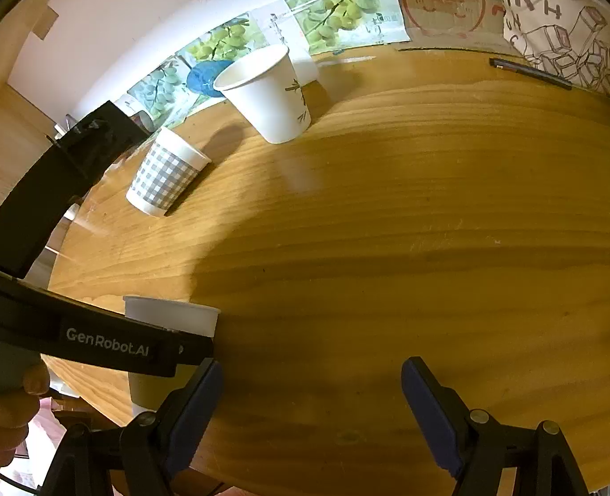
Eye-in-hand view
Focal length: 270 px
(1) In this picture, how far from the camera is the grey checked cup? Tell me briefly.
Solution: Looks like 248 mm.
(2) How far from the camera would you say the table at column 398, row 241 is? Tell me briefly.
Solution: Roughly 173 mm.
